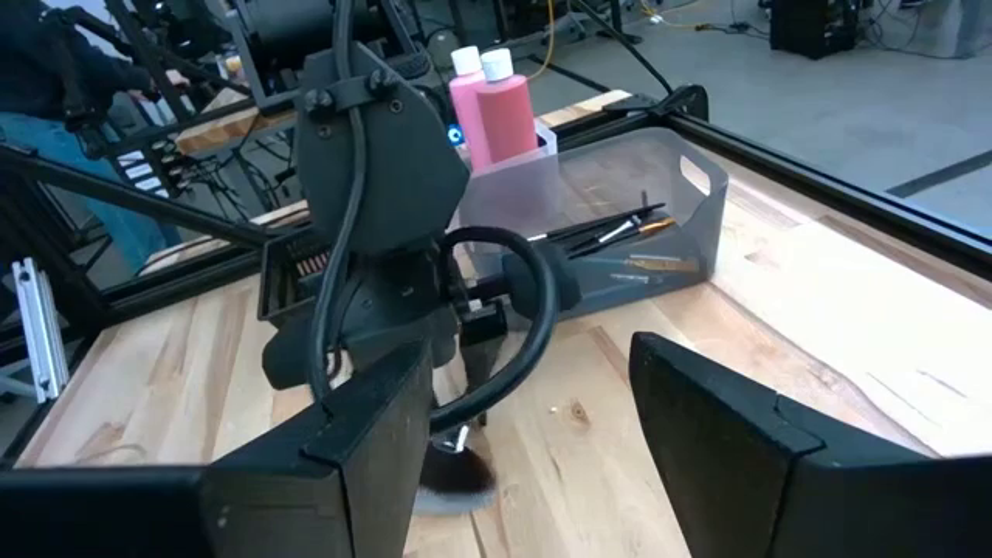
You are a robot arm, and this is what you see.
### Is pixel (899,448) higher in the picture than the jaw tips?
No.

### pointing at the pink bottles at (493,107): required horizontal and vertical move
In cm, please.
1.3 centimeters left and 4.0 centimeters up, then it's aligned.

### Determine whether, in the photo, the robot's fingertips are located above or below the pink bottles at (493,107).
The robot's fingertips appear below the pink bottles at (493,107) in the photo.

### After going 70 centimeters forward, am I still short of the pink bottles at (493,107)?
no

